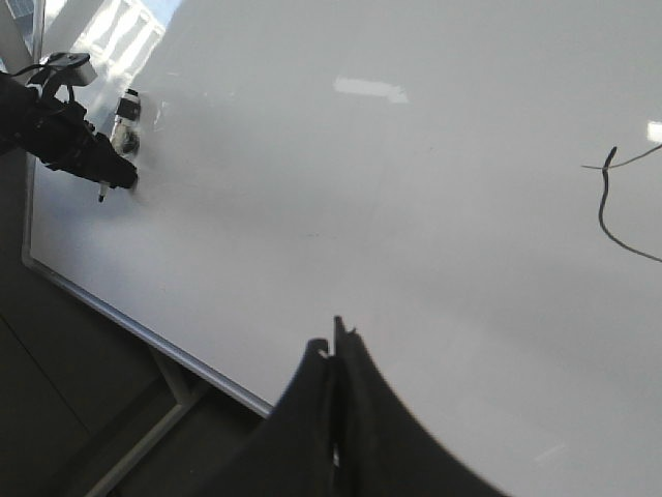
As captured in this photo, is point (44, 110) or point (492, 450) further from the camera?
point (44, 110)

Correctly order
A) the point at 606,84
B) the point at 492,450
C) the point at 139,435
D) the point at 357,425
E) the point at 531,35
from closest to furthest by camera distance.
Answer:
the point at 357,425
the point at 606,84
the point at 531,35
the point at 492,450
the point at 139,435

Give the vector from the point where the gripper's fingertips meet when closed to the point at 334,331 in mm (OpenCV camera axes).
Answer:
(4, 59, 369)

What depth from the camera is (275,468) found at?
6.7cm

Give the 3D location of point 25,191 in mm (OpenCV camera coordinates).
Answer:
(-510, -77, 867)

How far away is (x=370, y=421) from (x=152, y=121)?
59.6 centimetres

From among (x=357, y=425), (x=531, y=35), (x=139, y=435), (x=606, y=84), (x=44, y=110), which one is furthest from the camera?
(x=139, y=435)

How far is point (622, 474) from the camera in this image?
1.166 feet

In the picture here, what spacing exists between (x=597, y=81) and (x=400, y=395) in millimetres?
291

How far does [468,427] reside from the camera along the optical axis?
41.8 cm

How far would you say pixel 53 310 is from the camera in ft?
3.286

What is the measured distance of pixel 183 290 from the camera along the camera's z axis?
0.602 m

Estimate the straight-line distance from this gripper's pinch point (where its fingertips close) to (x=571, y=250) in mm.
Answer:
301

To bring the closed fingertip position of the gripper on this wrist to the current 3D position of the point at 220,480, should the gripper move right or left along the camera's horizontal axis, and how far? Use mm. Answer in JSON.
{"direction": "left", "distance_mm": 16}

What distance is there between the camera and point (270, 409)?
53.8 centimetres

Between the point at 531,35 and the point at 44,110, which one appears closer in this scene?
the point at 531,35

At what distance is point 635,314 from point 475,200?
0.133 m

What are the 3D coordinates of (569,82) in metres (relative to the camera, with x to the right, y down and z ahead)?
(0.168, -0.107, 0.358)

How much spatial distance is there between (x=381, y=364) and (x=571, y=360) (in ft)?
0.519

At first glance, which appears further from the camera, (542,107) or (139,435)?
(139,435)

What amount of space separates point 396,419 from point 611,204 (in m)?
0.329

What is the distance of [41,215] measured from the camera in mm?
771

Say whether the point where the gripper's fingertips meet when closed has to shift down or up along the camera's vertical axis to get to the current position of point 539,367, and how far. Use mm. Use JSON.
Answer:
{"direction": "down", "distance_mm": 65}

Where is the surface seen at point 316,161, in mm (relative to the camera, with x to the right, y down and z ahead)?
(-11, -71, 481)

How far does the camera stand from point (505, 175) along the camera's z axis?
386mm

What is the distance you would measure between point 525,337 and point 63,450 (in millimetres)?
1144

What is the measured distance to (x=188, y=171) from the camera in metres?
0.581
